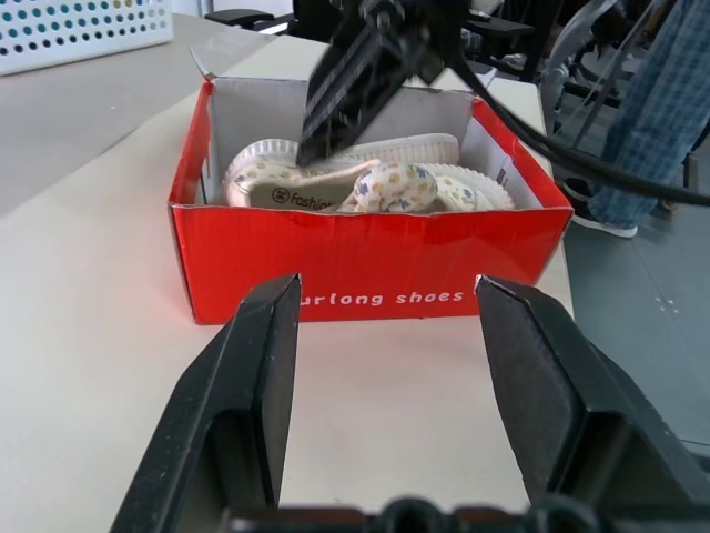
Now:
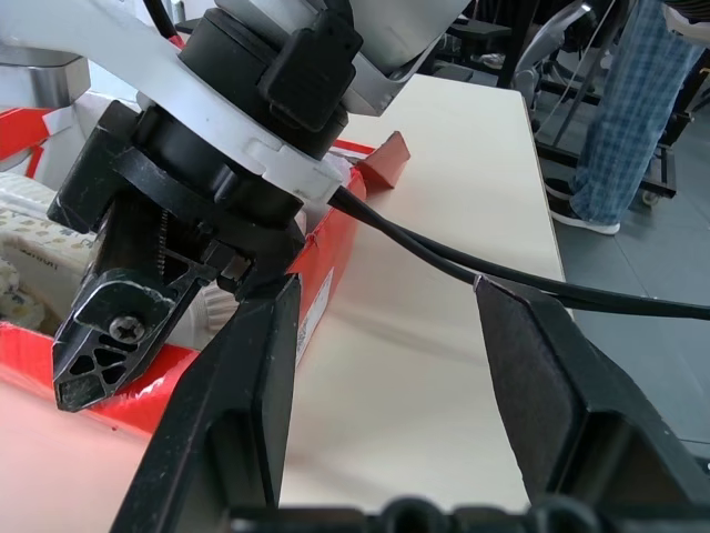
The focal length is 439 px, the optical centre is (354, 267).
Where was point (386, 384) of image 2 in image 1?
[392, 339]
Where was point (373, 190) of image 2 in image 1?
hidden
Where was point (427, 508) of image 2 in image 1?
on the gripper
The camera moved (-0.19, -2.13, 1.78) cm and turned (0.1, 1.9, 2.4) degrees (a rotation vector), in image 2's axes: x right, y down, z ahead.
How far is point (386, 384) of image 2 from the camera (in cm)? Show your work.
In image 1: (392, 339)
Lens distortion: small
With the camera's turn undone = (392, 339) rotated by (-0.1, -1.9, -2.4) degrees = (380, 338)
Parallax in y = 338 - 384 = -46 px
Pixels from centre = 338 - 267 = 71 px
Depth = (focal length × move down - pixels from centre × move ahead) / parallax = (439 × (-2.13) - 71 × 1.78) / (-46) = (-935.07 - 126.38) / (-46) = -1061.45 / (-46) = 23.1 cm
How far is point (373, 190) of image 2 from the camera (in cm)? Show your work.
In image 1: hidden, so can't triangulate
Estimated depth ≈ 38.9 cm
